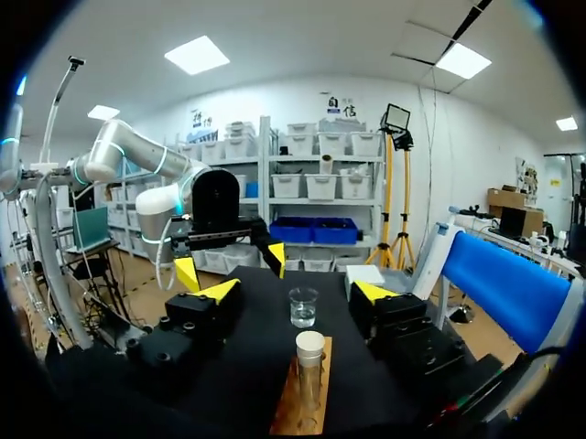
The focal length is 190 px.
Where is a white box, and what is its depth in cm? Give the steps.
Position in the image: (320, 183)
Opposite edges: (307, 186), (335, 187)
Span in the image = sqrt((335 - 307)**2 + (187 - 186)**2) = 28 px
True span ~ 24.9 cm
Distance from the camera = focal length * true span / span in the image = 190 * 24.9 / 28 = 169.0 cm
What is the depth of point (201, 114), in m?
2.387
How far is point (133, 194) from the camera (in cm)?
218.0
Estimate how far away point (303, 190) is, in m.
1.985
